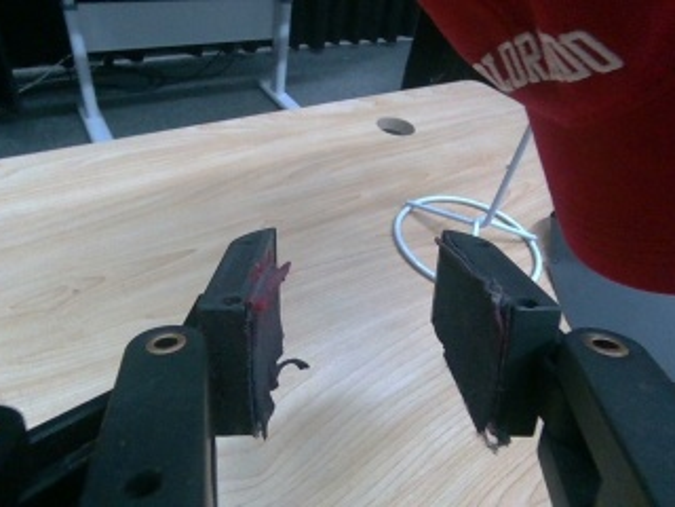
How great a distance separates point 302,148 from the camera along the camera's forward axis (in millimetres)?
512

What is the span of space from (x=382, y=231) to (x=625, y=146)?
284 mm

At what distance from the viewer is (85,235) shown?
1.176ft

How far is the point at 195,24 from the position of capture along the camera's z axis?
158.0 centimetres

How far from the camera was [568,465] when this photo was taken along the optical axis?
70 mm

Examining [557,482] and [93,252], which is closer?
[557,482]

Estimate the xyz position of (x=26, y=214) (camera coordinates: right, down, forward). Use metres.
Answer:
(-0.260, -0.033, 0.366)

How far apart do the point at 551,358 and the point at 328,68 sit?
7.813 ft

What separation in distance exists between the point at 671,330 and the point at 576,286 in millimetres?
74

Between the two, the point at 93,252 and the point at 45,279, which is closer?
the point at 45,279

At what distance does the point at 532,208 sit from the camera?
0.494 metres

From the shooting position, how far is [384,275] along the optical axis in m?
0.380

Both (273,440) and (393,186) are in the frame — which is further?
(393,186)

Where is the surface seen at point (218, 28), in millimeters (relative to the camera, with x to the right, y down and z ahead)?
(-436, -820, 1638)

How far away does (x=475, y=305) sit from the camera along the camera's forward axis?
8.7 centimetres

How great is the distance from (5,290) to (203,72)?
6.342 feet

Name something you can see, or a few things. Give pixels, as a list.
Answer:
- red cap (648, 136)

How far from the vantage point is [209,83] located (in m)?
1.953
